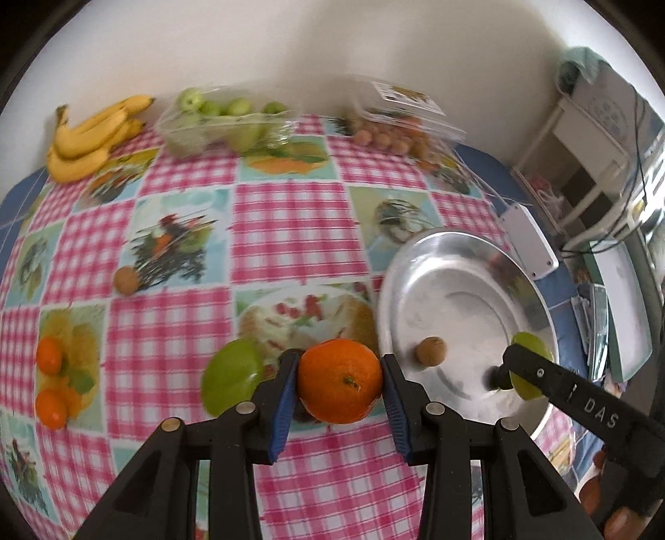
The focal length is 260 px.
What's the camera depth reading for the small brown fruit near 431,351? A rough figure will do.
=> I'd say 19 cm.
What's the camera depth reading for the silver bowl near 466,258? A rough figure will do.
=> I'd say 26 cm.
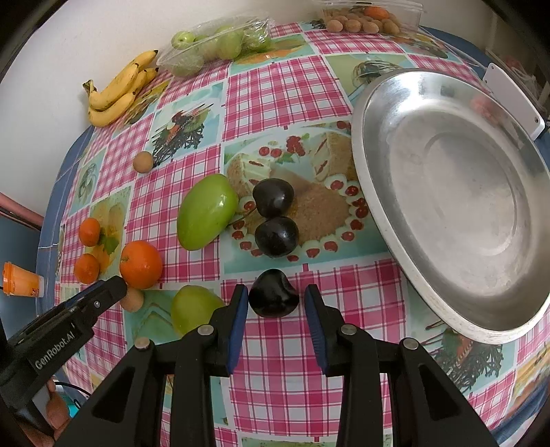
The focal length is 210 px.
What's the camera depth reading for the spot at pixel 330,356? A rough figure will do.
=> I'd say 7 cm.
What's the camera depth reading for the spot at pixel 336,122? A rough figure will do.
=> I'd say 15 cm.
